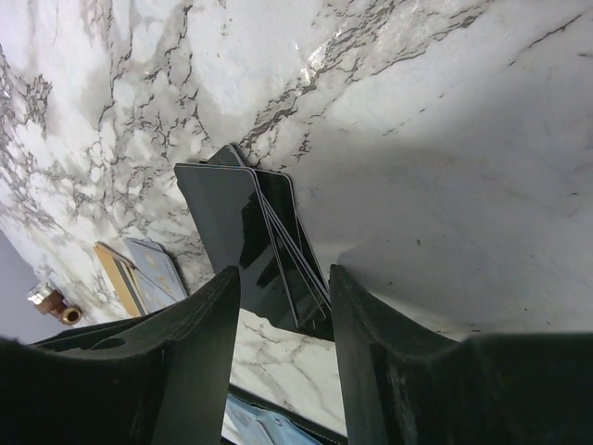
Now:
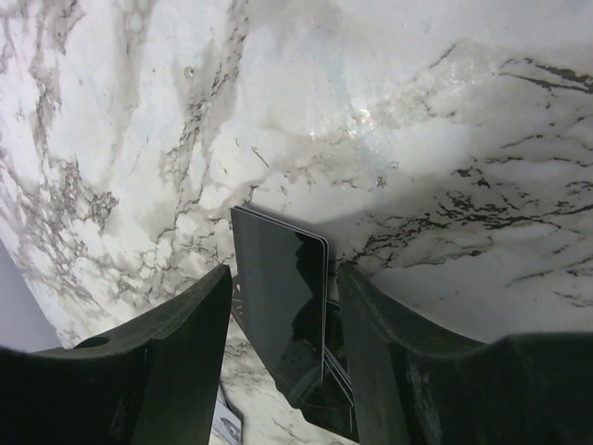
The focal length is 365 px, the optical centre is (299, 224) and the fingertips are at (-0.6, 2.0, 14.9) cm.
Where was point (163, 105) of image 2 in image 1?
out of view
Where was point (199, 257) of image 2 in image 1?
[144, 135]
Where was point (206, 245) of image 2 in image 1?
[148, 116]
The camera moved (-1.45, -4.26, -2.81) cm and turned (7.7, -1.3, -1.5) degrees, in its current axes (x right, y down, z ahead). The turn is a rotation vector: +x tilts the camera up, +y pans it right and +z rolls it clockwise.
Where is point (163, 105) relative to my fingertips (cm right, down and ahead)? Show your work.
Match in image 1: out of view, so can't triangulate
Estimated depth ~ 18.5 cm
Right of the camera = (x - centre x) * depth / focal length = (163 - 299) * 18.5 / 365 = -6.9 cm
Down from the camera = (y - centre y) * depth / focal length = (105 - 224) * 18.5 / 365 = -6.0 cm
Offset = (right, down, depth) - fingertips = (-6.9, -6.0, 18.5) - (-0.6, 2.0, 14.9) = (-6.3, -8.0, 3.6) cm
Between the fingers? no
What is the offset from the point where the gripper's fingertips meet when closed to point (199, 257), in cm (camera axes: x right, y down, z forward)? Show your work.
Match in image 1: (144, 135)
Lens distortion: small
With the camera's turn undone = (144, 135) rotated by (-7.7, 1.3, 1.5) degrees = (159, 182)
Shift in y = 182 - 257 = -75 px
Pixels from centre = 182 - 224 = -42 px
Depth = (focal length * move down - pixels from centre * move ahead) / shift = (365 * (-4.26) - (-42) * (-2.81)) / (-75) = (-1554.9 - 118.02) / (-75) = -1672.92 / (-75) = 22.3 cm
Right of the camera = (x - centre x) * depth / focal length = (199 - 299) * 22.3 / 365 = -6.1 cm
Down from the camera = (y - centre y) * depth / focal length = (257 - 224) * 22.3 / 365 = 2.0 cm
Offset = (right, down, depth) - fingertips = (-6.1, 2.0, 22.3) - (-0.6, 2.0, 14.9) = (-5.5, 0.0, 7.4) cm
Between the fingers? no
